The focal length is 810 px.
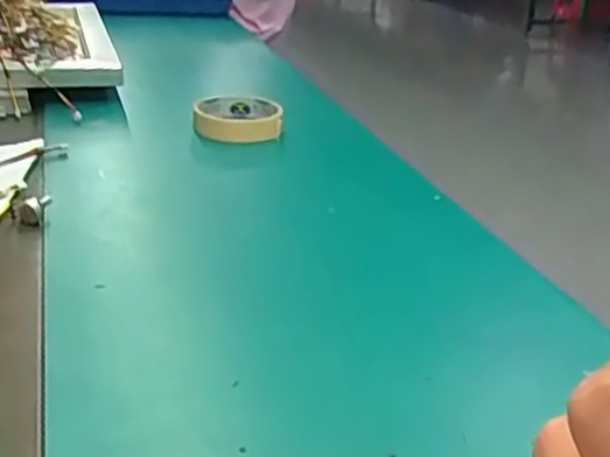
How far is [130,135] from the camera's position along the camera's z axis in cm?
75.3

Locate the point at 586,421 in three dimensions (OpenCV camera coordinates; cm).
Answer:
(4.9, 3.4, 14.2)

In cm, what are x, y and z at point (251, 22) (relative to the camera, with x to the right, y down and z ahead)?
(-16.7, -64.2, 250.5)

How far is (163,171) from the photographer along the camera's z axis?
2.191 ft

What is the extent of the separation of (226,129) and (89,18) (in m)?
0.63

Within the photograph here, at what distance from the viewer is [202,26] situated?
141.4 centimetres

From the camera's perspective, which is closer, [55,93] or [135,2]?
[55,93]

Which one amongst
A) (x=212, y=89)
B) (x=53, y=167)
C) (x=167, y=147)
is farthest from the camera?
(x=212, y=89)

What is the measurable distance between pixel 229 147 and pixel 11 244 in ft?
0.82

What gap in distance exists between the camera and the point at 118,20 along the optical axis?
4.441 ft

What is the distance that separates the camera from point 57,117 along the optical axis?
0.79 meters

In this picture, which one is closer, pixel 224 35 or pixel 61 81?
pixel 61 81

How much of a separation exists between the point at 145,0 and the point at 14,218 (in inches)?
38.20

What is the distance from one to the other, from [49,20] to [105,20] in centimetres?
26.5

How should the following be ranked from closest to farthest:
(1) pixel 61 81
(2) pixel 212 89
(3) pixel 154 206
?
1. (3) pixel 154 206
2. (1) pixel 61 81
3. (2) pixel 212 89

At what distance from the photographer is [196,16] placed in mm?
1425

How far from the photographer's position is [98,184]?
2.100ft

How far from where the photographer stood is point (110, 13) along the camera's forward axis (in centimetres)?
136.1

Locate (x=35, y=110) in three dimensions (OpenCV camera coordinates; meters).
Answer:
(-0.277, -0.122, 0.820)

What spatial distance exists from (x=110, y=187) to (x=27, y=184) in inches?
2.47

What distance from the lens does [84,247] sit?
558 mm

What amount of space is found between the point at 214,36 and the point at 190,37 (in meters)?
0.04

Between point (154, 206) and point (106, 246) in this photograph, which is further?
point (154, 206)
